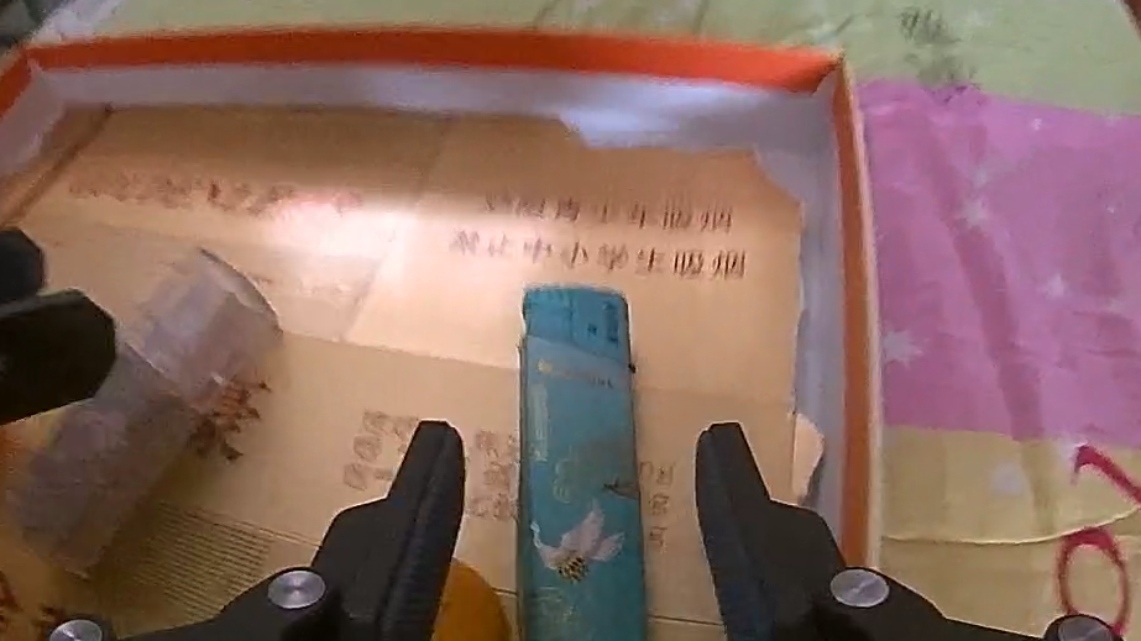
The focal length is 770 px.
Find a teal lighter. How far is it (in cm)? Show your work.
Position in the image: (582, 488)
Edges: (518, 495), (640, 487)
Apparent size = sqrt((640 - 518)^2 + (495 - 487)^2) = 122 px
Physical size: about 2.2 cm
Depth = focal length * physical size / apparent size = 770 * 2.2 / 122 = 13.9 cm
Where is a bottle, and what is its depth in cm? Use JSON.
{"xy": [144, 414], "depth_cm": 13.9}
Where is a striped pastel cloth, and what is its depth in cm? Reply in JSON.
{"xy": [1034, 266], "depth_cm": 17.9}
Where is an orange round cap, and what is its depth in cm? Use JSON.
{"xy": [465, 636], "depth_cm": 11.6}
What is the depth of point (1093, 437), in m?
0.145
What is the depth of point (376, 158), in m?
0.213
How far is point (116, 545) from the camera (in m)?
0.138
